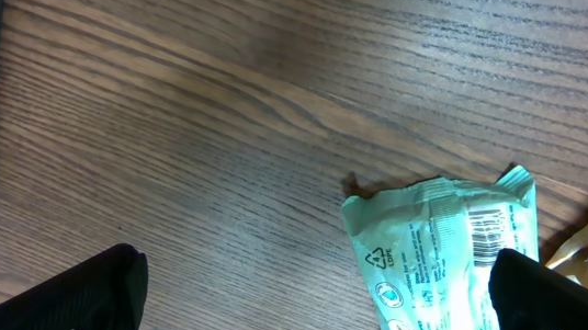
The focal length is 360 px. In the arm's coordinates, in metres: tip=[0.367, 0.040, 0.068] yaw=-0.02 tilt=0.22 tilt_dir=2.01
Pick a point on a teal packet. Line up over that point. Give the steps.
Teal packet: pixel (431, 230)
Going straight down, the gripper lands at: (324, 171)
Error right in the image ~ 0.045 m
Error up in the image ~ -0.015 m
Image right, in the arm's axes = (cos(yaw), sin(yaw)) = (cos(-0.02), sin(-0.02)) = (1.000, -0.020)
Image up, in the arm's axes = (-sin(yaw), cos(yaw)) = (0.020, 1.000)
Move = error right * image right + error up * image up = 0.045 * (1.000, -0.020) + (-0.015) * (0.020, 1.000) = (0.045, -0.016) m
Target = tip + move = (0.367, 0.040) + (0.045, -0.016) = (0.412, 0.024) m
Length of the move = sqrt(0.045**2 + (-0.016)**2) = 0.048 m
Lined up to begin with (within 0.02 m)? 0.048 >= 0.02, so no
